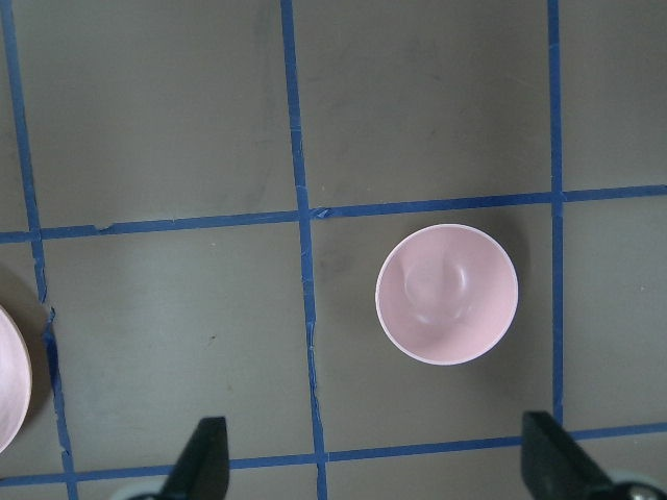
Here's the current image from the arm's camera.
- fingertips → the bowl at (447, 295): 11.8 inches
